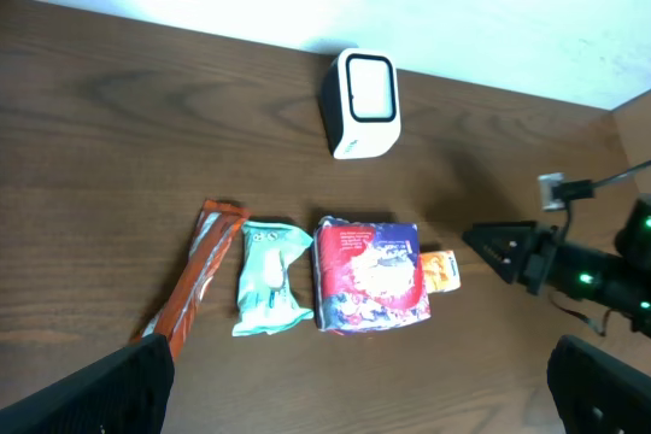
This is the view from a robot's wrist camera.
Q1. In the real world, how wide is the bar wrapper located at (x=371, y=294)?
A1. 4.9 in

